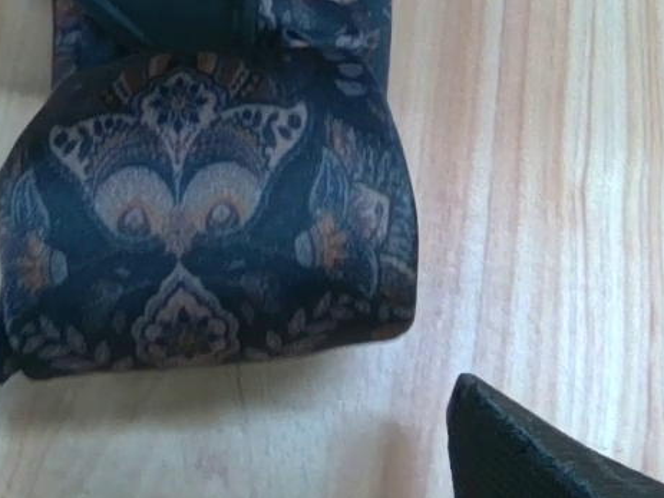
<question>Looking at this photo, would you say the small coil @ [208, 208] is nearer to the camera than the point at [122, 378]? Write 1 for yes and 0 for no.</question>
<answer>1</answer>
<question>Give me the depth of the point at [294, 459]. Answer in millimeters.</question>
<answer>163 millimeters</answer>
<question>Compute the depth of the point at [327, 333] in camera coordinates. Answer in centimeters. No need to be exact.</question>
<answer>14 centimeters</answer>
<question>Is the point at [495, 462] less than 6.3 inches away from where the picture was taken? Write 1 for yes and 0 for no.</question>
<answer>1</answer>
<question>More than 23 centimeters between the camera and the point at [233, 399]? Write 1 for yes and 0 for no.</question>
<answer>0</answer>
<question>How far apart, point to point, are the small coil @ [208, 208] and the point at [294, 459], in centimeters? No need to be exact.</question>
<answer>5 centimeters</answer>
